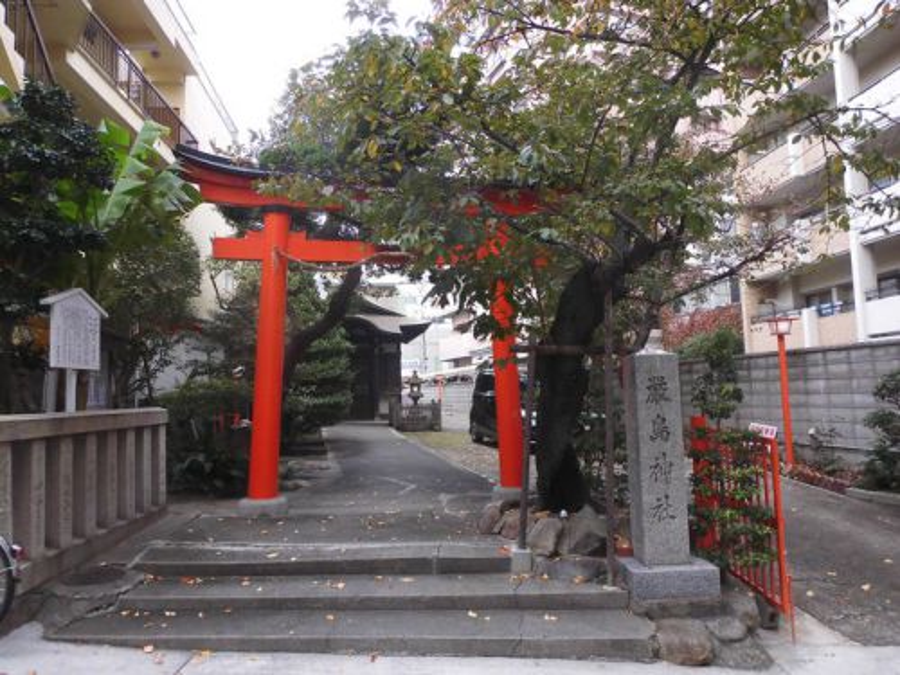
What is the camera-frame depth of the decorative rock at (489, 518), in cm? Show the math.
Edges: (495, 502), (485, 534)
True size across the line of sight ≈ 35.5 cm
Size in the image = √((495 − 485)² + (534 − 502)²) = 34 px
Focal length ≈ 680 px
Distance from the camera = focal length × true size ÷ size in the image = 680 × 35.5 ÷ 34 = 710.0 cm
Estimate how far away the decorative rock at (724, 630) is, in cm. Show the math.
Edges: (708, 629), (747, 627)
True size across the line of sight ≈ 29.2 cm
Size in the image = √((747 − 708)² + (629 − 627)²) = 39 px
Distance from the camera = focal length × true size ÷ size in the image = 680 × 29.2 ÷ 39 = 509.1 cm
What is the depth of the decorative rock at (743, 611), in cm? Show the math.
Edges: (749, 591), (750, 629)
True size across the line of sight ≈ 29.4 cm
Size in the image = √((750 − 749)² + (629 − 591)²) = 38 px
Distance from the camera = focal length × true size ÷ size in the image = 680 × 29.4 ÷ 38 = 526.1 cm
